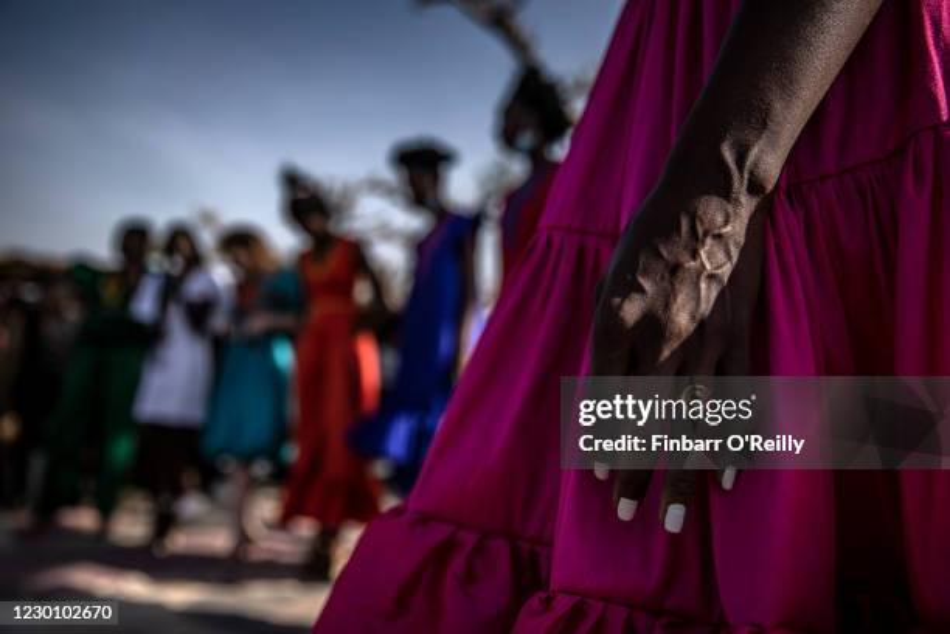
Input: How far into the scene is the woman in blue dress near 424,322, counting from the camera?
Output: 459.7 cm
